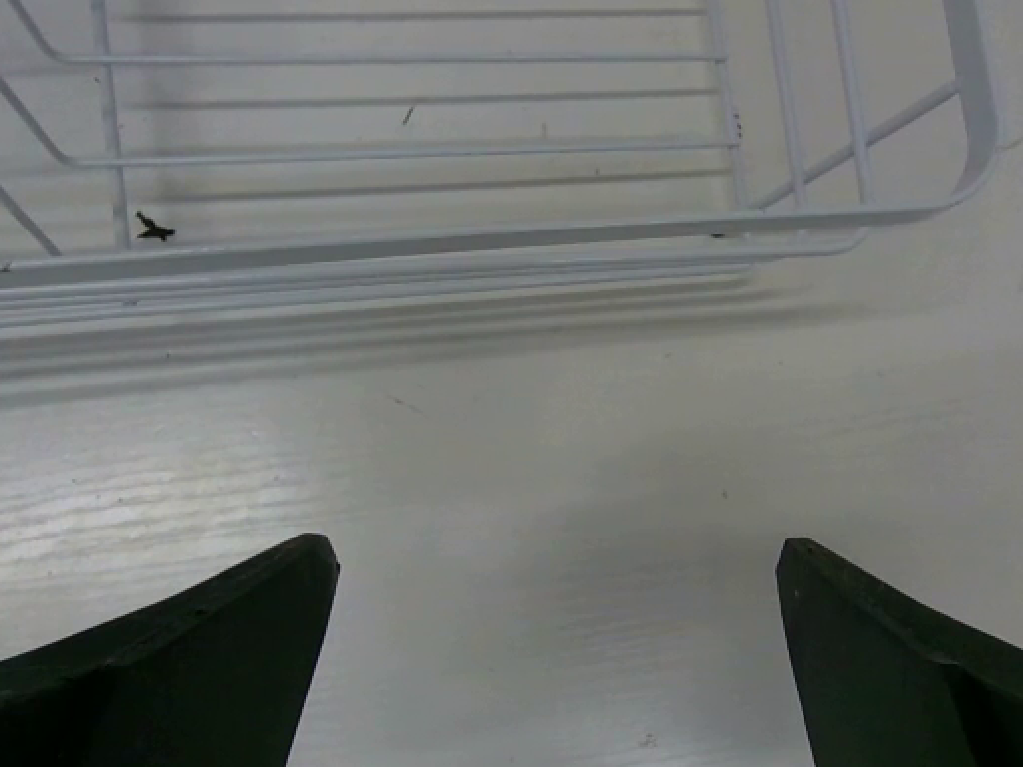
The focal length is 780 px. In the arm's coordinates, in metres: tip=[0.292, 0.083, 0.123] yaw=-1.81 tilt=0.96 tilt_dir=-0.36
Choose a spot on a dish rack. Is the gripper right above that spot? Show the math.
Dish rack: pixel (334, 144)
Going straight down, the gripper lands at: (513, 539)
Error right in the picture ≈ -0.061 m
Error up in the picture ≈ 0.130 m
Picture right, in the arm's axes = (cos(yaw), sin(yaw)) = (cos(-1.81), sin(-1.81)) = (-0.237, -0.972)
Picture up, in the arm's axes = (-sin(yaw), cos(yaw)) = (0.972, -0.237)
Move = error right × picture right + error up × picture up = -0.061 × (-0.237, -0.972) + 0.130 × (0.972, -0.237) = (0.141, 0.028) m
New position = tip + move = (0.292, 0.083) + (0.141, 0.028) = (0.433, 0.111) m
Distance to move = √(0.141² + 0.028²) = 0.144 m
Lined up (within 0.02 m)? 0.144 ≥ 0.02, so no
